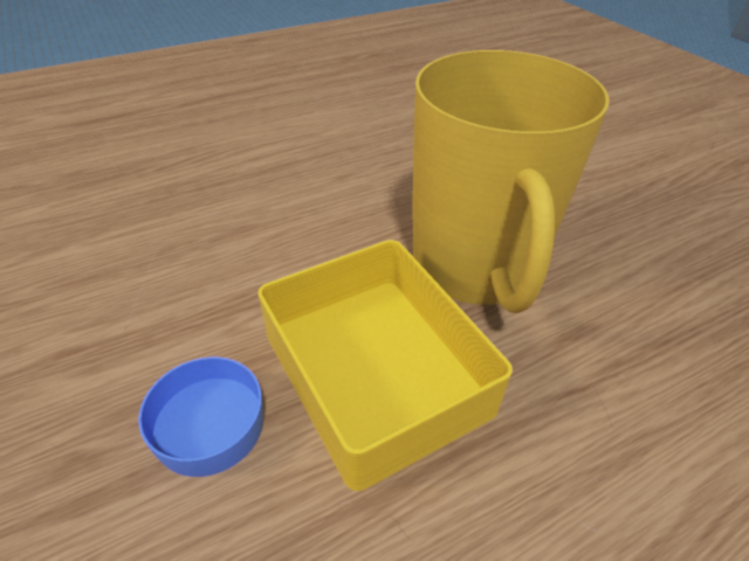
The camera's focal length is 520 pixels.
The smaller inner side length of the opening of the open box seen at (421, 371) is 8.2cm.
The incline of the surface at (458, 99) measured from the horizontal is 88 degrees.
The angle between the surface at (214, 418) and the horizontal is 0 degrees.
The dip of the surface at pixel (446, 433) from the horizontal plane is 90 degrees.
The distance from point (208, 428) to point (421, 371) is 11.0cm.
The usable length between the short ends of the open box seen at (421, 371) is 10.4cm.
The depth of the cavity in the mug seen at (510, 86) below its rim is 11.3cm.
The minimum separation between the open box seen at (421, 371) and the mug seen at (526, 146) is 1.4cm.
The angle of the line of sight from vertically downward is 45 degrees.
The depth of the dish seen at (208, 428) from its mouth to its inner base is 1.6cm.
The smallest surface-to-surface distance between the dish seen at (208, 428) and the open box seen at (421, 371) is 1.7cm.
